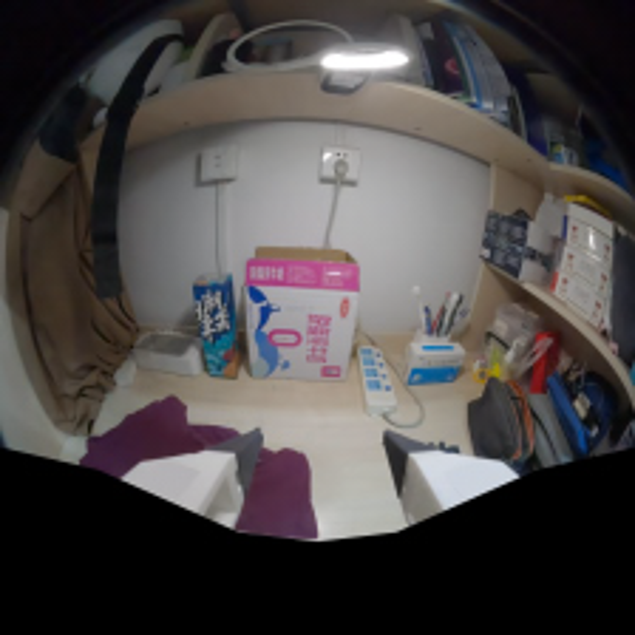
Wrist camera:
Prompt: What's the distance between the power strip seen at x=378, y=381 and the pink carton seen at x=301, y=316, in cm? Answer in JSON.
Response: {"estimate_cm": 22.3}

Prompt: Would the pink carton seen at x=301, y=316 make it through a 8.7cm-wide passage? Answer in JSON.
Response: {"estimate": false}

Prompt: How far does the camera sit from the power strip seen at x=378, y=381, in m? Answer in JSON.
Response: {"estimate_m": 0.527}

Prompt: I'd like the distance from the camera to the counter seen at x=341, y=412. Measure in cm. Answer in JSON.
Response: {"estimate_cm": 48.3}

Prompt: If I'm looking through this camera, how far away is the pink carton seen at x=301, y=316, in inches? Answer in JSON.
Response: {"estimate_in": 19.3}

